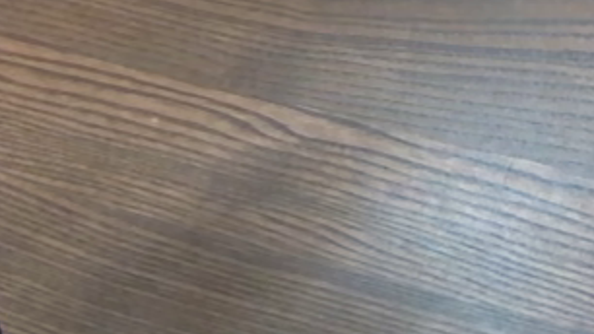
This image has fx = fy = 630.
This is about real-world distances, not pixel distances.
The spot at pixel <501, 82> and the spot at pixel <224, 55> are 14.3 centimetres apart.
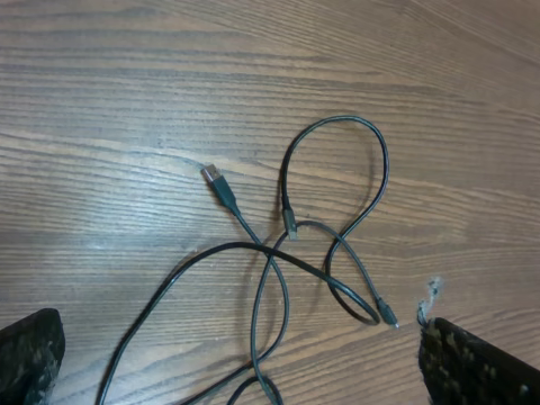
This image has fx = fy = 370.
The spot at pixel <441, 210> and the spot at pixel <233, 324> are 29.9 centimetres apart.
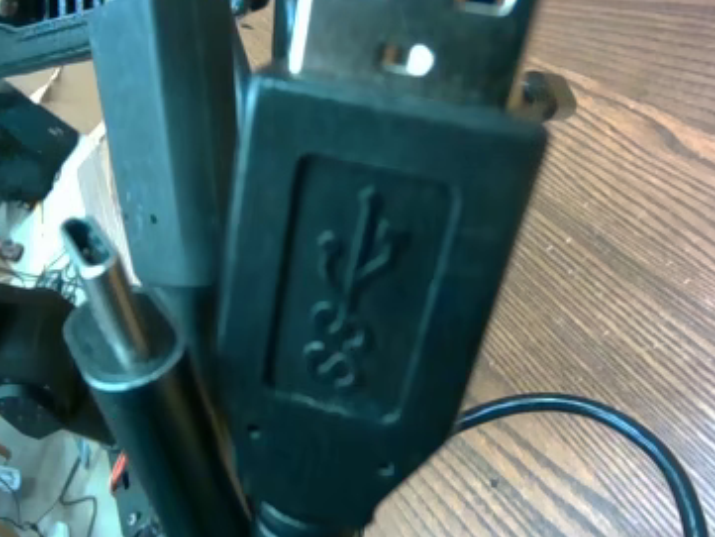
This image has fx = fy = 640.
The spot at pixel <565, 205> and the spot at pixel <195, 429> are 34.9 centimetres apart.
